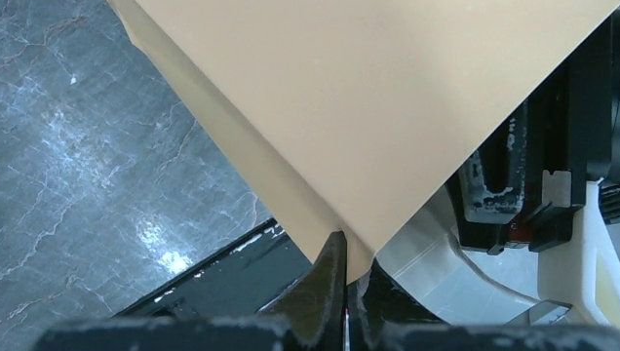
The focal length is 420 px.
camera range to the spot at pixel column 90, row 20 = 29.3 centimetres.
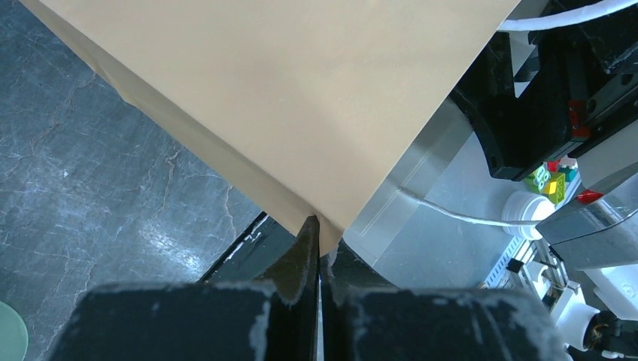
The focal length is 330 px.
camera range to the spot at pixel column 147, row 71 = 12.6 centimetres.
